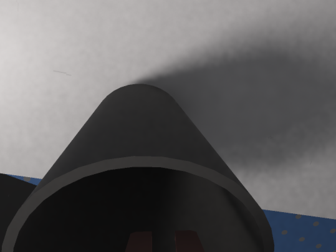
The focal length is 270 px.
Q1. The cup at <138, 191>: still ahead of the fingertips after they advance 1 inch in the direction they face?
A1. yes

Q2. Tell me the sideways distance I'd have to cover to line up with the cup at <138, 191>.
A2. left by 0.4 inches

